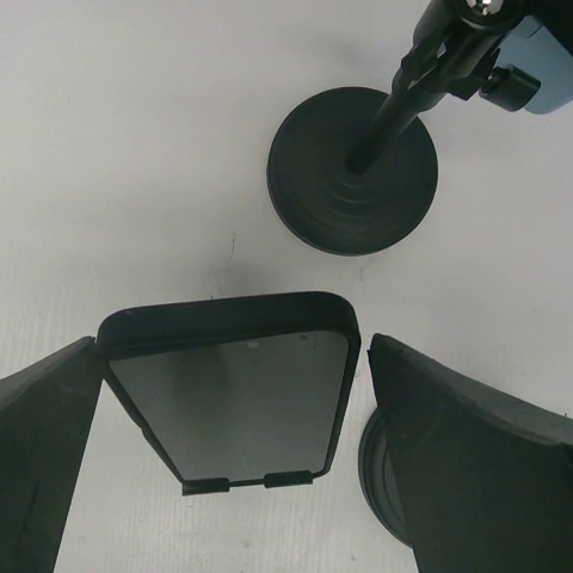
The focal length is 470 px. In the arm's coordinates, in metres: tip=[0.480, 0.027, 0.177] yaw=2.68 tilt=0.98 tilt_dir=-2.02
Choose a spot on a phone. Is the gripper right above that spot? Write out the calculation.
Phone: at (233, 394)
Spot straight below the gripper: (235, 347)
Offset right in the picture ~ 0.000 m
Offset up in the picture ~ -0.016 m
Picture right, in the arm's axes = (cos(yaw), sin(yaw)) = (cos(2.68), sin(2.68)) = (-0.895, 0.445)
Picture up, in the arm's axes = (-sin(yaw), cos(yaw)) = (-0.445, -0.895)
Move = offset right * picture right + offset up * picture up = 0.000 * (-0.895, 0.445) + (-0.016) * (-0.445, -0.895) = (0.007, 0.014) m
New position = tip + move = (0.480, 0.027) + (0.007, 0.014) = (0.487, 0.041) m
Length of the move = sqrt(0.007**2 + 0.014**2) = 0.016 m
Lined up (within 0.02 m)? 0.016 < 0.02, so yes
